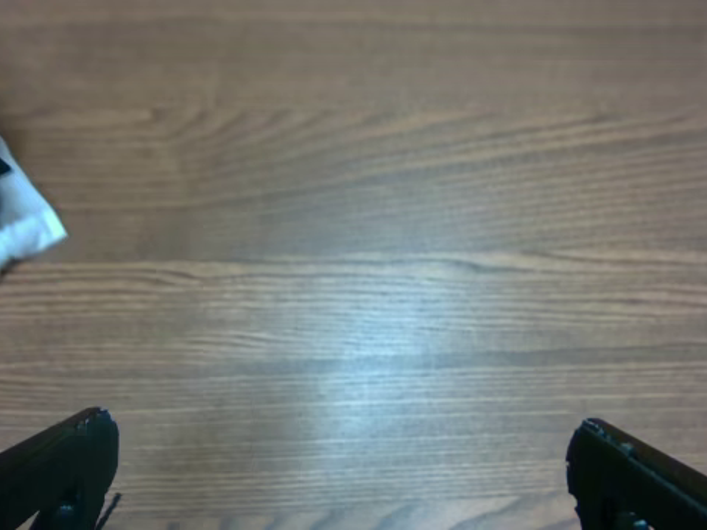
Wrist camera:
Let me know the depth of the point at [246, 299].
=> 0.320 metres
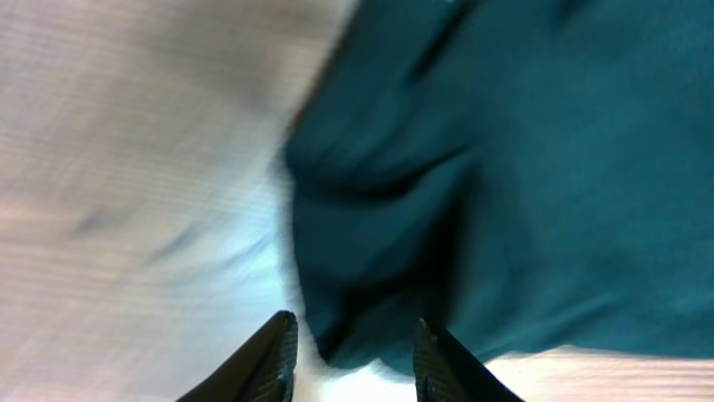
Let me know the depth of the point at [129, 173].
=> 0.139 metres
